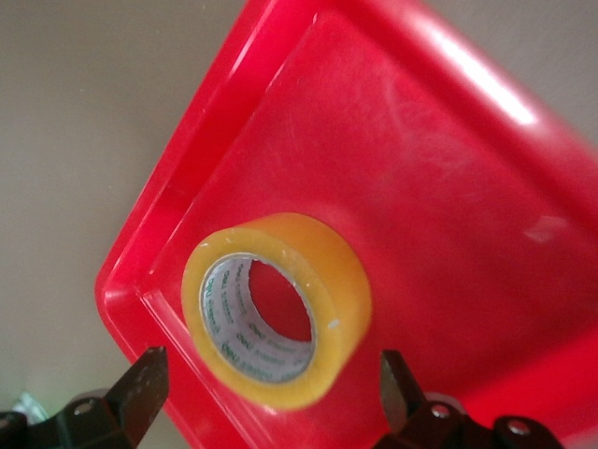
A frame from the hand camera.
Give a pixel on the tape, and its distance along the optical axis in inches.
<278, 311>, 10.7 in
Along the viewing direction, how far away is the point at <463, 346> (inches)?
8.4 in
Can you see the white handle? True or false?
false
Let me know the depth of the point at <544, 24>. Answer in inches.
6.5 in
